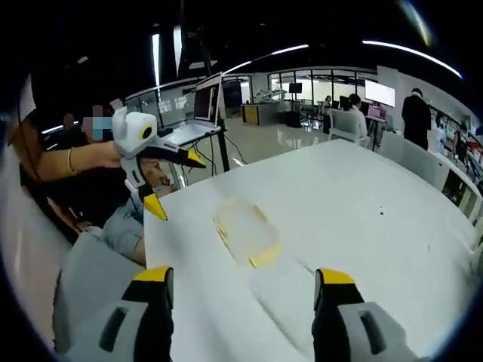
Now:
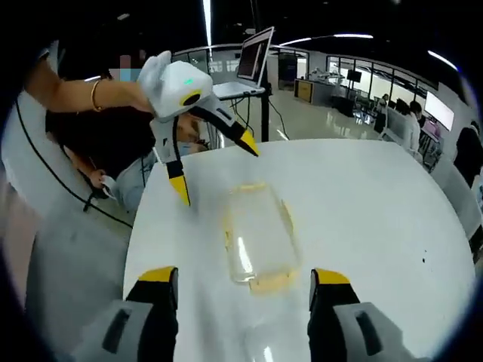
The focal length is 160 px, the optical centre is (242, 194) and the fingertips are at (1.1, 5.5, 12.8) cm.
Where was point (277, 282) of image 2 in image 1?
[266, 256]
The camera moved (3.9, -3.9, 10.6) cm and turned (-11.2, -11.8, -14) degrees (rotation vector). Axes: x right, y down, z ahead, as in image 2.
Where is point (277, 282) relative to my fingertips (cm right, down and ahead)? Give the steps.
In image 1: (266, 256)
Lens distortion: too large to triangulate
Estimated depth ≈ 19.1 cm
Right of the camera ≈ 4.8 cm
Down from the camera ≈ 12.2 cm
From the fingertips = (right, down, depth) − fingertips = (4.8, 12.2, 19.1) − (1.1, 5.5, 12.8) = (3.7, 6.7, 6.3) cm
Between the fingers? no
